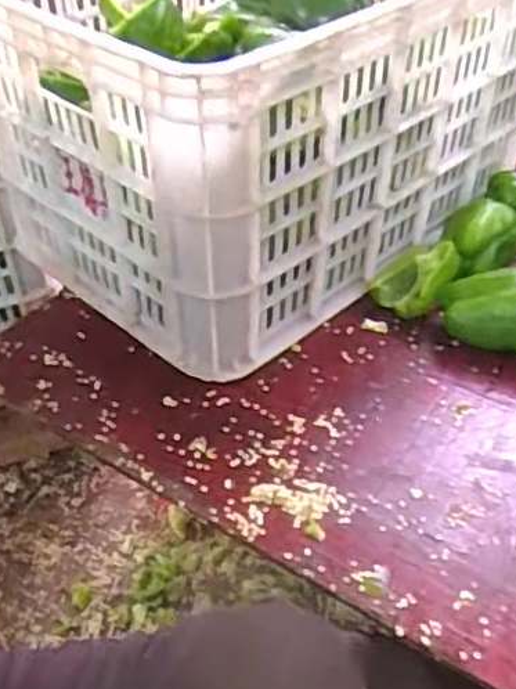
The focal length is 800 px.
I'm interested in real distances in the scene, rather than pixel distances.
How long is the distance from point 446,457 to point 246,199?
0.856 ft

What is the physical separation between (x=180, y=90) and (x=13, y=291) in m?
0.492

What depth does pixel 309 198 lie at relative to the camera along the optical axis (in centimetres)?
65.0

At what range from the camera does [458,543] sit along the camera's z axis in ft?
1.915

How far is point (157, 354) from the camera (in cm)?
72.3

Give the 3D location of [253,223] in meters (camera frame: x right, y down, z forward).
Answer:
(-0.003, -0.095, 0.622)

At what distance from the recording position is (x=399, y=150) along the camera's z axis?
2.341 ft

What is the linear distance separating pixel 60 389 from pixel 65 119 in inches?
9.19

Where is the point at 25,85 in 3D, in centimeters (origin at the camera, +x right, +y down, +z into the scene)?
(-20.1, -22.5, 68.4)

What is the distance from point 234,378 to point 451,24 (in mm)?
355

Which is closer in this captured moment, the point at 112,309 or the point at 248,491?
the point at 248,491

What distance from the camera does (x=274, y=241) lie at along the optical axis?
0.650 m

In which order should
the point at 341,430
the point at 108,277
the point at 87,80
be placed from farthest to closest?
the point at 108,277, the point at 341,430, the point at 87,80

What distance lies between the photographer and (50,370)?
0.721m

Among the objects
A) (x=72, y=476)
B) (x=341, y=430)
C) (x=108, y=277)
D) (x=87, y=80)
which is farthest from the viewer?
(x=72, y=476)

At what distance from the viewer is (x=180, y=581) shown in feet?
3.115

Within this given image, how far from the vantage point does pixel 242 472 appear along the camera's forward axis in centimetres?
63.1

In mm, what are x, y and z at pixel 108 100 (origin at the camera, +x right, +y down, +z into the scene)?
(-114, -186, 603)

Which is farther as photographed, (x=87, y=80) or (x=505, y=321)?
(x=505, y=321)

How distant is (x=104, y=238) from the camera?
706mm

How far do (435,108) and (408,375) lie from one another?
24.1 centimetres

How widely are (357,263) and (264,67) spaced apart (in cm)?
26.5
